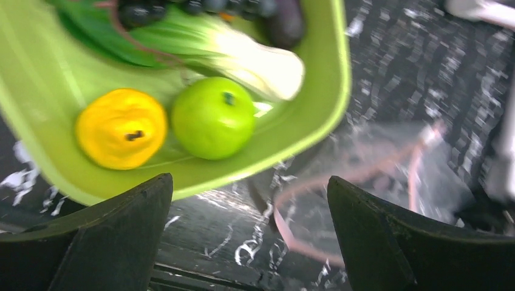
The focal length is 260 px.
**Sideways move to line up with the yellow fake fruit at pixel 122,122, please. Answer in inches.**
Laterally, the yellow fake fruit at pixel 122,122 lies away from the gripper tips by 4.0in to the left.

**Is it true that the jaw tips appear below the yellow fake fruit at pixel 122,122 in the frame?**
Yes.

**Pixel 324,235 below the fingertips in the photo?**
Yes.

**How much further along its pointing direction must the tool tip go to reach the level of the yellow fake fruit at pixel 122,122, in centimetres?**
Only counting the approach direction, the yellow fake fruit at pixel 122,122 is forward of the fingertip plane by 6.6cm.

